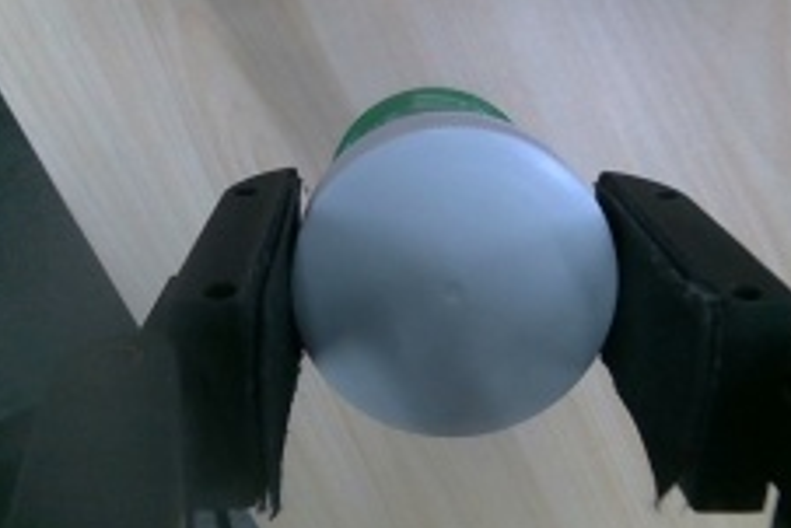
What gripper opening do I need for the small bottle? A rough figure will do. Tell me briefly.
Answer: About 4 cm.
